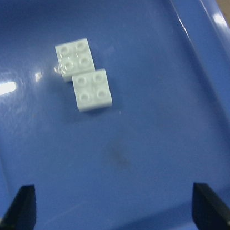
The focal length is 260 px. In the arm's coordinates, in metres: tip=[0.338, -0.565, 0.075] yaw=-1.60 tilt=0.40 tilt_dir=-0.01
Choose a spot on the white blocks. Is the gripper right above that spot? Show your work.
White blocks: at (92, 90)
Spot straight below the gripper: (107, 184)
Offset right in the picture ≈ -0.011 m
Offset up in the picture ≈ 0.082 m
Picture right, in the arm's axes = (cos(yaw), sin(yaw)) = (cos(-1.60), sin(-1.60)) = (-0.029, -1.000)
Picture up, in the arm's axes = (-sin(yaw), cos(yaw)) = (1.000, -0.029)
Move = offset right × picture right + offset up × picture up = -0.011 × (-0.029, -1.000) + 0.082 × (1.000, -0.029) = (0.082, 0.009) m
Goal = tip + move = (0.338, -0.565) + (0.082, 0.009) = (0.420, -0.556) m
Distance to move = √(0.082² + 0.009²) = 0.082 m
Lined up (within 0.02 m)? 0.082 ≥ 0.02, so no
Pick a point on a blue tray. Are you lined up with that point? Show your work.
Blue tray: at (165, 141)
Spot straight below the gripper: (107, 184)
Offset right in the picture ≈ 0.055 m
Offset up in the picture ≈ 0.038 m
Picture right, in the arm's axes = (cos(yaw), sin(yaw)) = (cos(-1.60), sin(-1.60)) = (-0.029, -1.000)
Picture up, in the arm's axes = (-sin(yaw), cos(yaw)) = (1.000, -0.029)
Move = offset right × picture right + offset up × picture up = 0.055 × (-0.029, -1.000) + 0.038 × (1.000, -0.029) = (0.036, -0.056) m
Goal = tip + move = (0.338, -0.565) + (0.036, -0.056) = (0.374, -0.621) m
Distance to move = √(0.036² + (-0.056)²) = 0.067 m
Lined up (within 0.02 m)? 0.067 ≥ 0.02, so no
